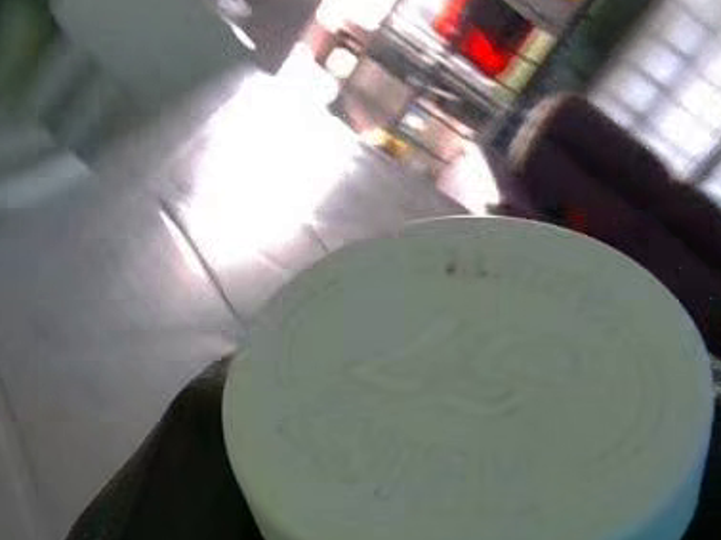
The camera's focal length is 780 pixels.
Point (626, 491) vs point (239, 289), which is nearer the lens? Point (626, 491) is in front.
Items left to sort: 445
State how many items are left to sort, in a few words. 445 items
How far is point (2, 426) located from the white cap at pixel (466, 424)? I get 18.4 cm.
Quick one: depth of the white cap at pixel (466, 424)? The white cap at pixel (466, 424) sits about 6.1 cm away.
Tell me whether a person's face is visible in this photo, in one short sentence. No, there is no face in view.
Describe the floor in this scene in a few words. Pale, shiny floor with bright glare
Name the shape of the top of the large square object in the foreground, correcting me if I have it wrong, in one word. Round
